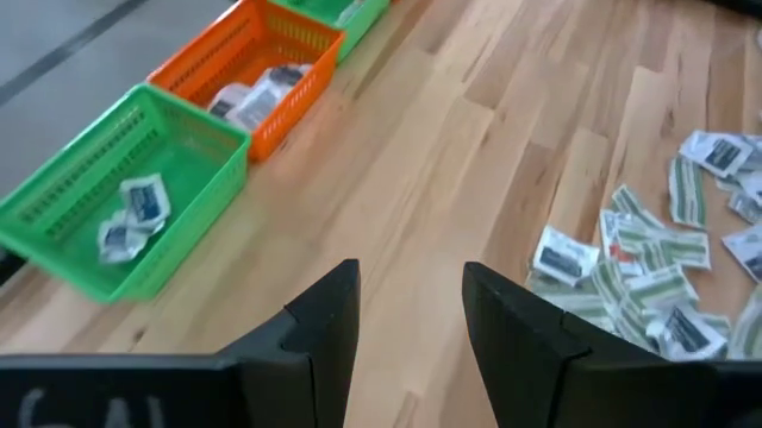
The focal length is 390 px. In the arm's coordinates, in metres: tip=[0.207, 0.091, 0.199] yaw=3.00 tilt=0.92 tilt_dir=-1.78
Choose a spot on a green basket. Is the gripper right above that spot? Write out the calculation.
Green basket: at (155, 136)
Where the gripper would land: (375, 391)
Error right in the image ≈ -0.202 m
Error up in the image ≈ 0.203 m
Image right, in the arm's axes = (cos(yaw), sin(yaw)) = (cos(3.00), sin(3.00)) = (-0.990, 0.141)
Image up, in the arm's axes = (-sin(yaw), cos(yaw)) = (-0.141, -0.990)
Move = error right × image right + error up × image up = -0.202 × (-0.990, 0.141) + 0.203 × (-0.141, -0.990) = (0.171, -0.229) m
Target = tip + move = (0.207, 0.091) + (0.171, -0.229) = (0.378, -0.138) m
Distance to move = √(0.171² + (-0.229)²) = 0.286 m
Lined up (within 0.02 m)? 0.286 ≥ 0.02, so no
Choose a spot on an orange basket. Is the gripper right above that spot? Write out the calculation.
Orange basket: at (260, 37)
Where the gripper would land: (375, 391)
Error right in the image ≈ -0.130 m
Error up in the image ≈ 0.341 m
Image right, in the arm's axes = (cos(yaw), sin(yaw)) = (cos(3.00), sin(3.00)) = (-0.990, 0.141)
Image up, in the arm's axes = (-sin(yaw), cos(yaw)) = (-0.141, -0.990)
Move = error right × image right + error up × image up = -0.130 × (-0.990, 0.141) + 0.341 × (-0.141, -0.990) = (0.081, -0.356) m
Target = tip + move = (0.207, 0.091) + (0.081, -0.356) = (0.288, -0.265) m
Distance to move = √(0.081² + (-0.356)²) = 0.365 m
Lined up (within 0.02 m)? 0.365 ≥ 0.02, so no
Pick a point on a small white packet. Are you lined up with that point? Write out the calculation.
Small white packet: at (144, 192)
Where the gripper would land: (375, 391)
Error right in the image ≈ -0.199 m
Error up in the image ≈ 0.150 m
Image right, in the arm's axes = (cos(yaw), sin(yaw)) = (cos(3.00), sin(3.00)) = (-0.990, 0.141)
Image up, in the arm's axes = (-sin(yaw), cos(yaw)) = (-0.141, -0.990)
Move = error right × image right + error up × image up = -0.199 × (-0.990, 0.141) + 0.150 × (-0.141, -0.990) = (0.176, -0.177) m
Target = tip + move = (0.207, 0.091) + (0.176, -0.177) = (0.383, -0.086) m
Distance to move = √(0.176² + (-0.177)²) = 0.250 m
Lined up (within 0.02 m)? 0.250 ≥ 0.02, so no
